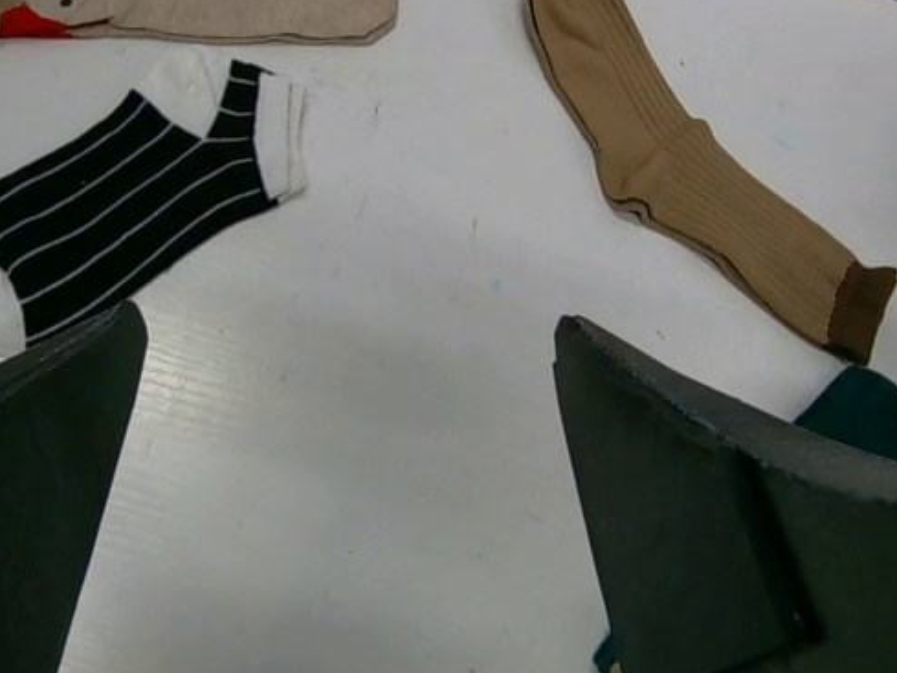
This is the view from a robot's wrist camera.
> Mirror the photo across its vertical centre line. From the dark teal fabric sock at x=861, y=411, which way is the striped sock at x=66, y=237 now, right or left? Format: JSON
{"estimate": "right"}
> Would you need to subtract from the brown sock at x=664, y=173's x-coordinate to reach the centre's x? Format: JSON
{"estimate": "yes"}
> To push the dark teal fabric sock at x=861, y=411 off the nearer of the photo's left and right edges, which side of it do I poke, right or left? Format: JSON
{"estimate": "left"}
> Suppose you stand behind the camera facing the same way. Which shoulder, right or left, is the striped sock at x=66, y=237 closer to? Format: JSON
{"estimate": "left"}
